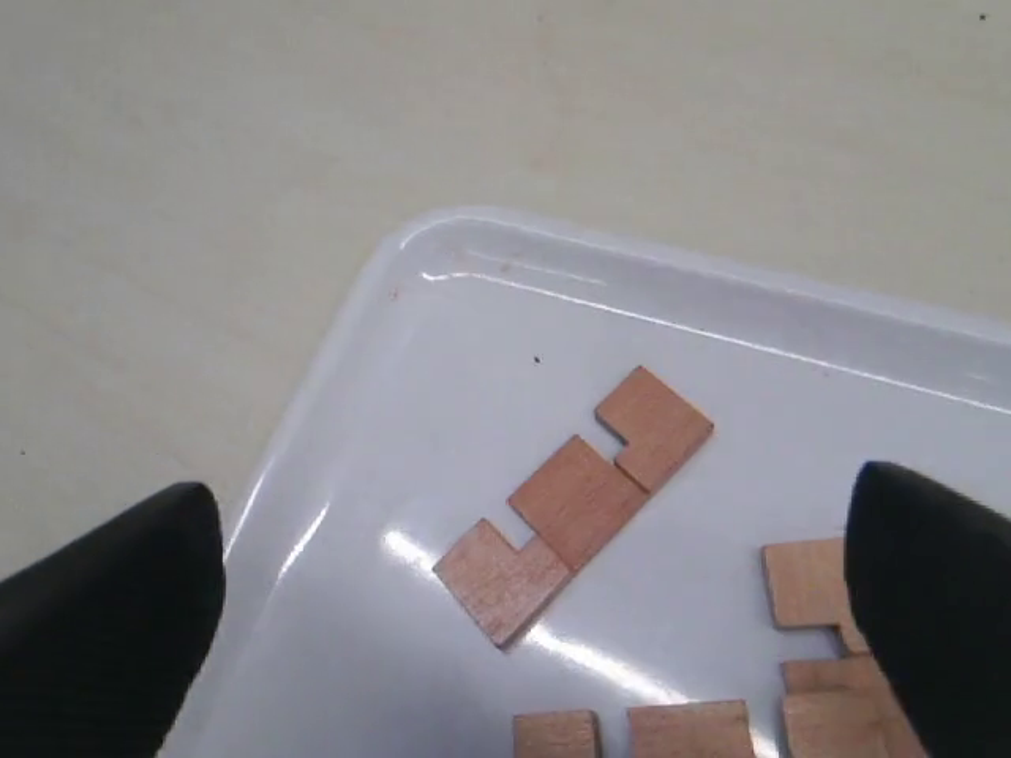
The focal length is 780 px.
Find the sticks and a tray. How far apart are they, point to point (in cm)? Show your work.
Sticks: at (577, 502), depth ≈ 20.1 cm
Tray: at (460, 255), depth ≈ 24.0 cm
Difference in the image plane ≈ 7.6 cm
Depth difference = 24.0 - 20.1 = 3.9 cm
Distance = √(difference in the image plane² + depth difference²) = √(7.6² + 3.9²) = 8.5 cm
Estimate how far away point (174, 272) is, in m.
0.260
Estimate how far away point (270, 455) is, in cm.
22.2
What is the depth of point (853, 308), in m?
0.208
